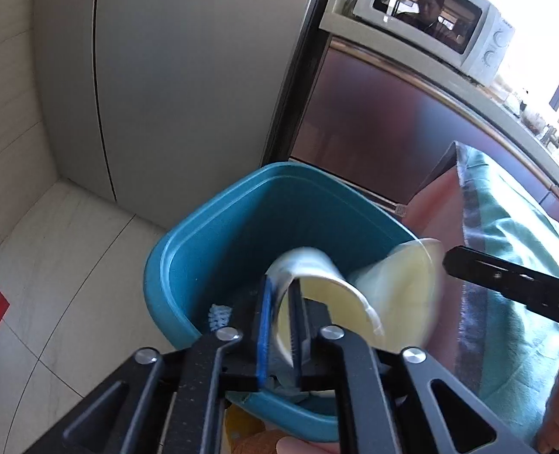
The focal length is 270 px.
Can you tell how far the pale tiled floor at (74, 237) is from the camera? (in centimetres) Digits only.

79.1

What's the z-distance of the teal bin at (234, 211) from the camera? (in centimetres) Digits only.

22.5

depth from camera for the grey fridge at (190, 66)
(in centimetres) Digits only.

44.0

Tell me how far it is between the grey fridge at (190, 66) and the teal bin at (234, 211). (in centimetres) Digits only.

40.1

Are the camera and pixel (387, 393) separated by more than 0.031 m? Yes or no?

Yes.

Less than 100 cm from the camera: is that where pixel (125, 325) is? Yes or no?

Yes.

